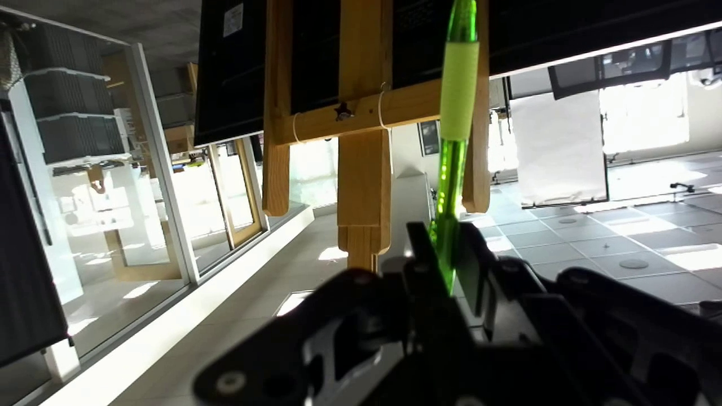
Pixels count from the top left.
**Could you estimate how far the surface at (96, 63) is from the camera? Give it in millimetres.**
Roughly 3709 mm.

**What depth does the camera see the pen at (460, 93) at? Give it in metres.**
Roughly 0.143 m.

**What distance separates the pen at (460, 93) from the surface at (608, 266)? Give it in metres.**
Roughly 4.916 m.

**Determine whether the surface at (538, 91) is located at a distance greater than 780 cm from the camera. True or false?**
False.

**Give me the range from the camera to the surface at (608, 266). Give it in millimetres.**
Roughly 4312 mm.

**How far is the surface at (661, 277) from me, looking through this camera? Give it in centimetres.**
Roughly 393.9 cm.

